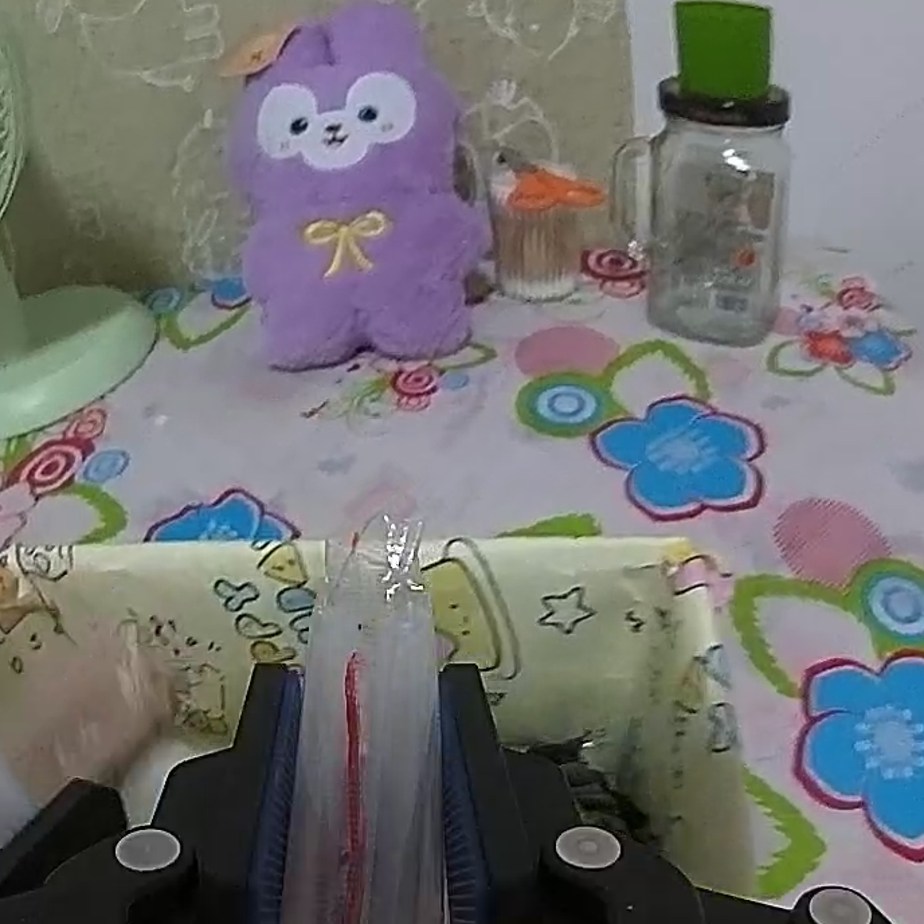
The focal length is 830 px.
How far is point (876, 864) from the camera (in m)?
0.199
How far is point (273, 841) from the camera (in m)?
0.082
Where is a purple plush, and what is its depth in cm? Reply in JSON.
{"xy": [341, 153], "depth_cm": 42.4}
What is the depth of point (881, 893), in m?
0.191
